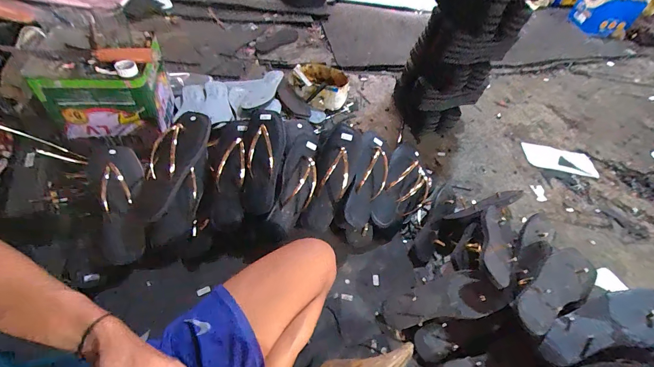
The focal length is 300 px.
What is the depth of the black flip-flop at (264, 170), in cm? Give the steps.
Edge pixels: (267, 110), (255, 216)
Physical span ≈ 23.9 cm
Span in the image = √((267 − 255)² + (216 − 110)²) = 107 px
Depth = focal length × physical span / span in the image = 300 × 23.9 / 107 = 67.0 cm
